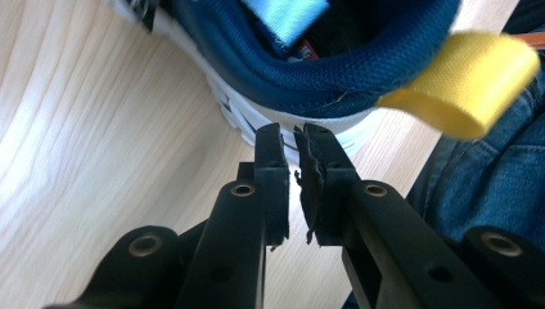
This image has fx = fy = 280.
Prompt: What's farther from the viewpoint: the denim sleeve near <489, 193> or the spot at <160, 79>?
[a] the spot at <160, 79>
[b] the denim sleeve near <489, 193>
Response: b

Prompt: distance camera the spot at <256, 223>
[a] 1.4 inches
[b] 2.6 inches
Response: b

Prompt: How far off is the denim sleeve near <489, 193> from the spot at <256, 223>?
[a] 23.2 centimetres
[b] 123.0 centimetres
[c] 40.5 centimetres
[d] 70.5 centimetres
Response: a

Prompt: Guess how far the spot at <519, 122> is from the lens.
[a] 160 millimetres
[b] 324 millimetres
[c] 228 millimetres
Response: c

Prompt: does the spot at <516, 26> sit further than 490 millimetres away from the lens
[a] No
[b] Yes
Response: a

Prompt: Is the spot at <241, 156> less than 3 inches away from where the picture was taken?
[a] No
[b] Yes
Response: a

